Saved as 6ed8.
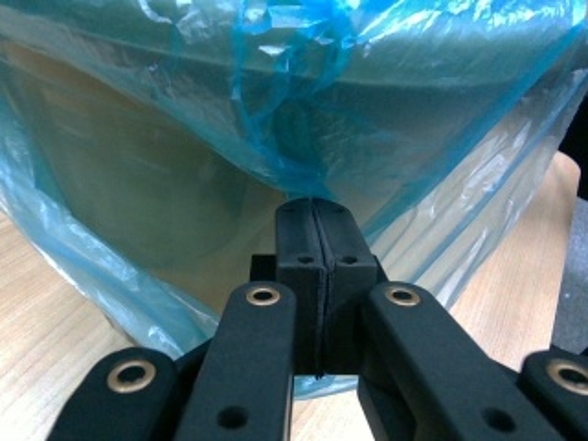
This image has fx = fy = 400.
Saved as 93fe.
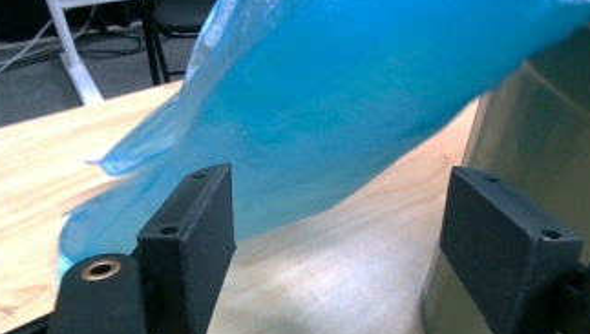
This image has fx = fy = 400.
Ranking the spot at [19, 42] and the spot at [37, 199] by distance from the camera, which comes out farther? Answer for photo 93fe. the spot at [19, 42]
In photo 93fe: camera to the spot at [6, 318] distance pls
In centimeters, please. approximately 22.7 cm
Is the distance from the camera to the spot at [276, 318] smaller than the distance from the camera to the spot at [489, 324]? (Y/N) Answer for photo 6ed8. Y
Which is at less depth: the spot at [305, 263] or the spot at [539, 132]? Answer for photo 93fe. the spot at [539, 132]
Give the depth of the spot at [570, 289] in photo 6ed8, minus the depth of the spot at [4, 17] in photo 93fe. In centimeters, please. -45.1 cm
